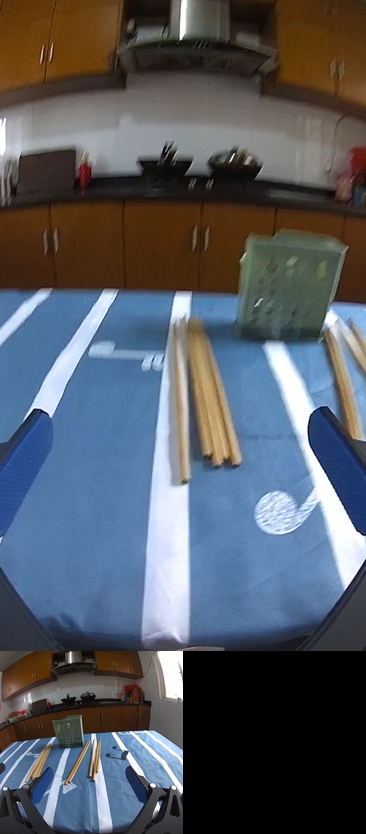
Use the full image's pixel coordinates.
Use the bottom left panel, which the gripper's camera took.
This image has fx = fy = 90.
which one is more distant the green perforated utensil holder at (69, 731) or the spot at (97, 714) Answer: The spot at (97, 714).
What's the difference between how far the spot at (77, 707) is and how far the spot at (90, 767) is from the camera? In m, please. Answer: Roughly 1.09 m.
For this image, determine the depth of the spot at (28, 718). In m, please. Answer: Roughly 1.33 m.
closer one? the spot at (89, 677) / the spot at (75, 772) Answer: The spot at (75, 772).
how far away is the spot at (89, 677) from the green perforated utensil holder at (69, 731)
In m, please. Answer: Roughly 1.91 m.
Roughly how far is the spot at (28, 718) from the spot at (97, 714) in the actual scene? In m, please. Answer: Roughly 1.35 m.
